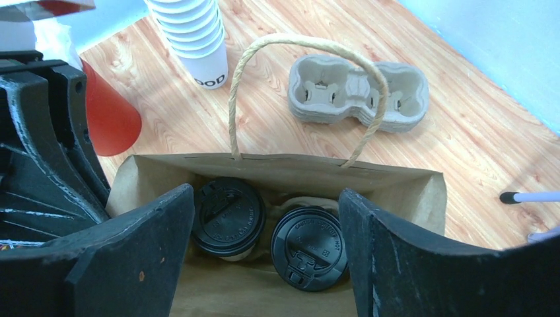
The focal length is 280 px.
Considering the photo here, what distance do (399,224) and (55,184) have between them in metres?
0.188

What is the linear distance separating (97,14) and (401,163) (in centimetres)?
67.8

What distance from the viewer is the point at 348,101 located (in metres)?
0.438

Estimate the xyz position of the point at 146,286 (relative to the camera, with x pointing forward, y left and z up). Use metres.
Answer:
(0.095, 0.044, -0.044)

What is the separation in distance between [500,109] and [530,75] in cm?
6.5

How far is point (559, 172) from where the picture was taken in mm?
464

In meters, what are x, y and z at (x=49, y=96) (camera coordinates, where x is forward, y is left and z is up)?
(0.165, 0.134, 0.035)

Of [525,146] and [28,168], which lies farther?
[525,146]

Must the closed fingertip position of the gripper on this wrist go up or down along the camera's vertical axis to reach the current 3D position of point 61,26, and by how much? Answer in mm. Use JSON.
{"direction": "up", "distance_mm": 159}

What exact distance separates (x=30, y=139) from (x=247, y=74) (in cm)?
42.3

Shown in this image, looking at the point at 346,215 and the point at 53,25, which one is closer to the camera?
the point at 346,215

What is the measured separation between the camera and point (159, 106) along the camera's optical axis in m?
0.517

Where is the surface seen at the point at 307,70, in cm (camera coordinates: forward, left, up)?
(46.9, -5.0, 14.2)

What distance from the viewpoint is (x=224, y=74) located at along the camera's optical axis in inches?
19.76

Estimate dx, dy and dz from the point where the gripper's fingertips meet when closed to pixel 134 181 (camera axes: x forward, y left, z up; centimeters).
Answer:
(5.2, 9.6, 0.1)

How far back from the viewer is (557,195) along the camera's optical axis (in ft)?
1.202

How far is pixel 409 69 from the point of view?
44.6 cm

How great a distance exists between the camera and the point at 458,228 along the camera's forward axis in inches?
17.29

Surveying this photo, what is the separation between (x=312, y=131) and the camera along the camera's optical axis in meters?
0.496

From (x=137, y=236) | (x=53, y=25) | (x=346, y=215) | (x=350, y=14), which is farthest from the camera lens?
(x=350, y=14)

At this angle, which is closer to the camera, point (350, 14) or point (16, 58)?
point (16, 58)

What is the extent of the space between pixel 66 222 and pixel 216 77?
36.4 cm

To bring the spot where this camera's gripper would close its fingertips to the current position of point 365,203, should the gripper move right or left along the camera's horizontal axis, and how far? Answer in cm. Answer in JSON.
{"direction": "right", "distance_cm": 4.1}

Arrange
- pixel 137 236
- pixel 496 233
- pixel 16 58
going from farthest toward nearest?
pixel 496 233 > pixel 16 58 > pixel 137 236

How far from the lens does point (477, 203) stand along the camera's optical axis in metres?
0.451

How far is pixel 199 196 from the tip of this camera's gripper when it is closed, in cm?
18.2

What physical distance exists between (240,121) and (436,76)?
374 millimetres
